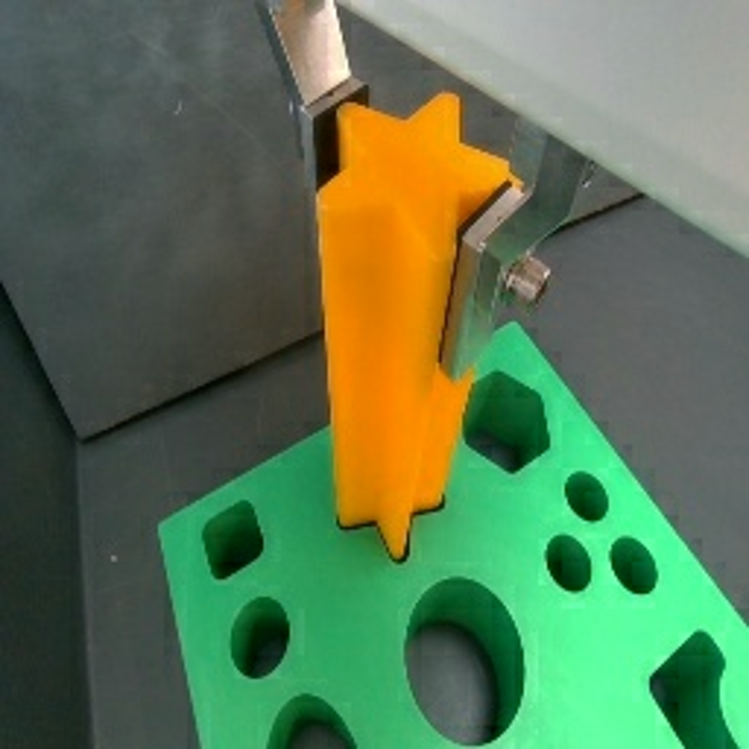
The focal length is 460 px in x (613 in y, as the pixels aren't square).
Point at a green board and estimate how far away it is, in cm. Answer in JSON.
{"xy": [595, 621], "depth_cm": 20.6}
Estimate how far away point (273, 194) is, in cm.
32.7
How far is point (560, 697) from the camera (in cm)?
19.2
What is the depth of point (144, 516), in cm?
28.3
